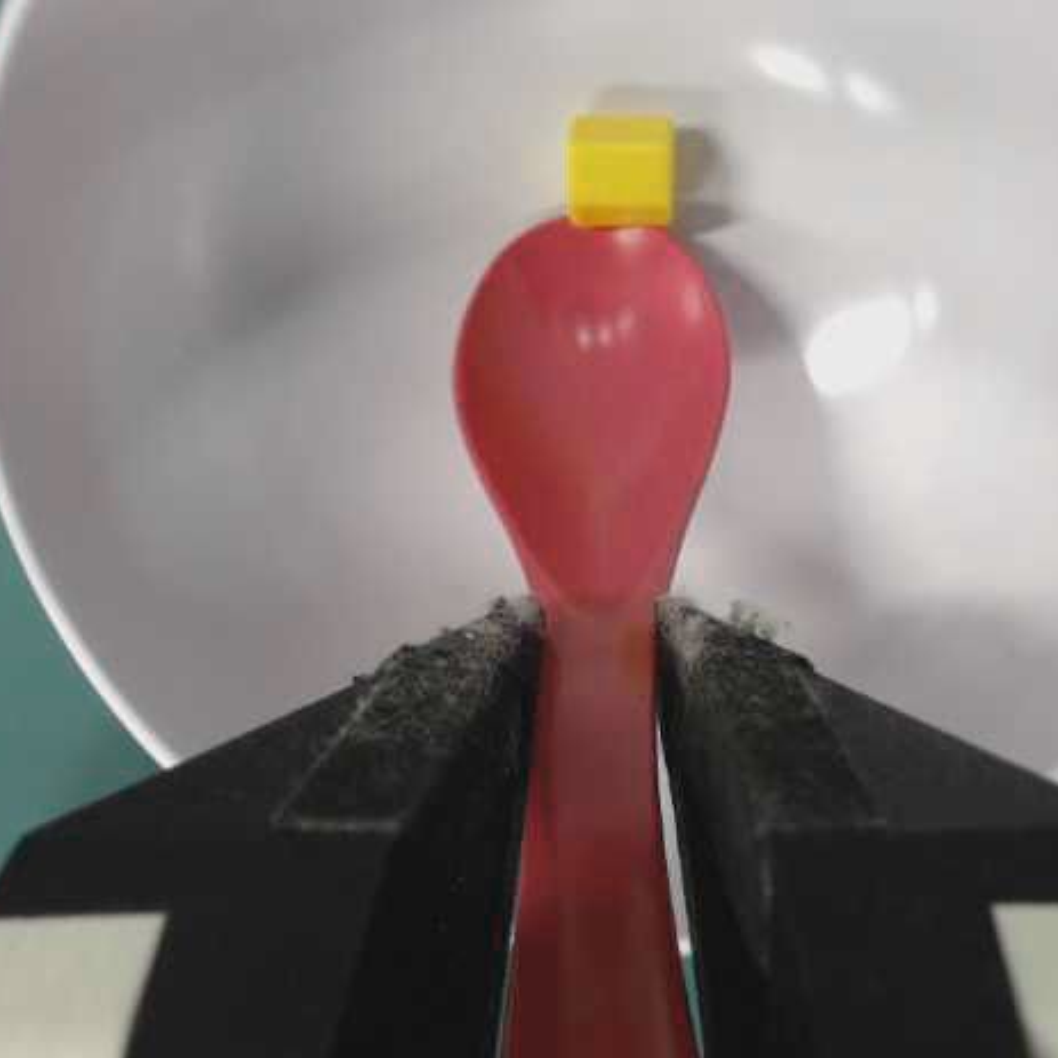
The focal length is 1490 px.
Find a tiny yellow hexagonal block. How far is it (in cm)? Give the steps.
Location: (622, 154)
Opposite edges: (620, 115), (620, 225)
Size in pixels = 225 - 115 = 110 px
Physical size ~ 1.4 cm
Depth = focal length * physical size / size in pixels = 1490 * 1.4 / 110 = 19.0 cm
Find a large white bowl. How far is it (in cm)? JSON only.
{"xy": [988, 227], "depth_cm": 20.7}
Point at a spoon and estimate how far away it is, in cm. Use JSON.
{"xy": [618, 412], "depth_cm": 18.4}
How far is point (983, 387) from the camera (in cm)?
21.1
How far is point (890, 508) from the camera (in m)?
0.22
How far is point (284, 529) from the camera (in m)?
0.22
